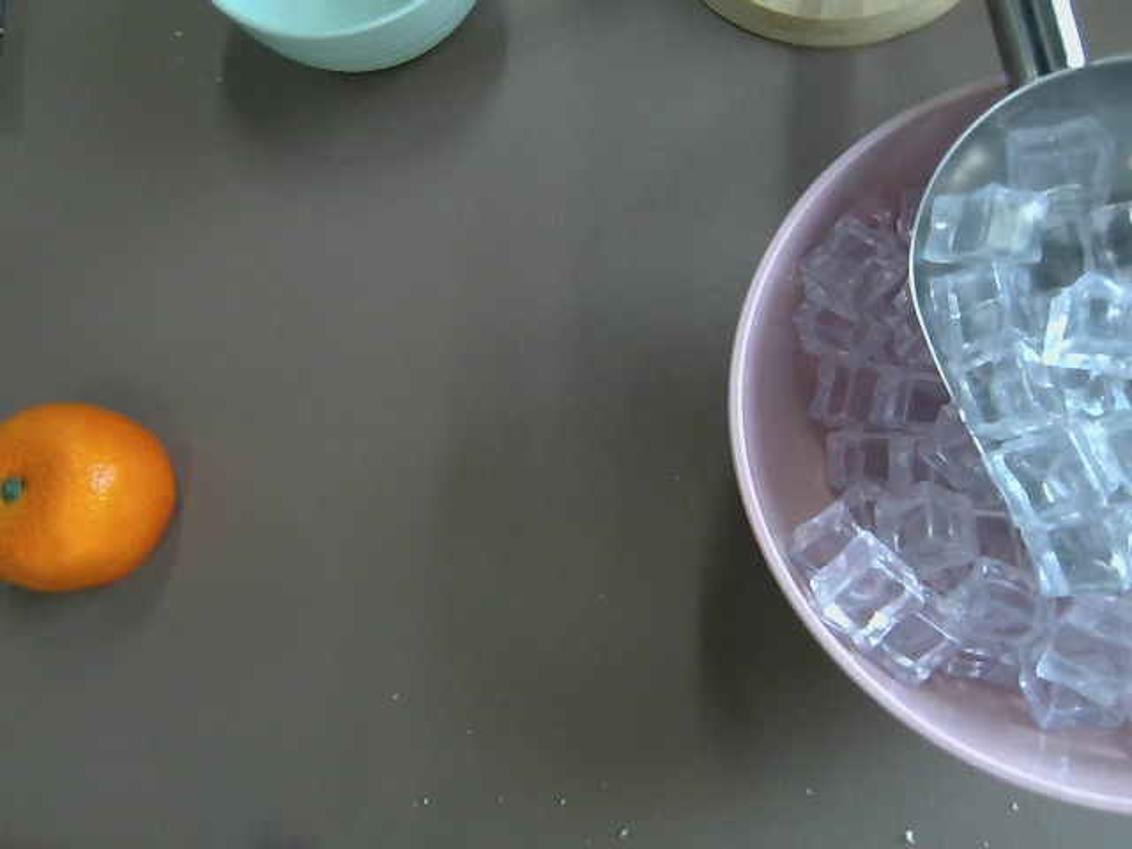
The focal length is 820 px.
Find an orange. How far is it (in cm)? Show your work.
Pixel: (89, 487)
Edge pixels: (88, 405), (88, 586)
Size in pixels = 586 - 405 = 181 px
True size ≈ 6.8 cm
Depth = focal length · true size / size in pixels = 820 · 6.8 / 181 = 30.8 cm
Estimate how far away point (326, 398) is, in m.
0.347
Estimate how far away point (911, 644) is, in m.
0.244
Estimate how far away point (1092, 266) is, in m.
0.228
